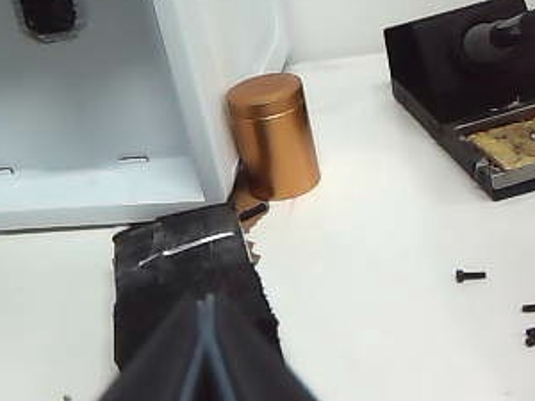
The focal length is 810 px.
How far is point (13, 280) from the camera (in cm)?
46.9
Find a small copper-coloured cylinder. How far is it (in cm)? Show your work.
Pixel: (264, 102)
Opposite edges: (260, 75), (285, 197)
Apparent span = √((285 − 260)² + (197 − 75)²) = 125 px
Real span ≈ 7.4 cm
Depth = focal length × real span / apparent span = 810 × 7.4 / 125 = 48.0 cm
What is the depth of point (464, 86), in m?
0.49
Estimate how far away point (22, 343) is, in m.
0.41
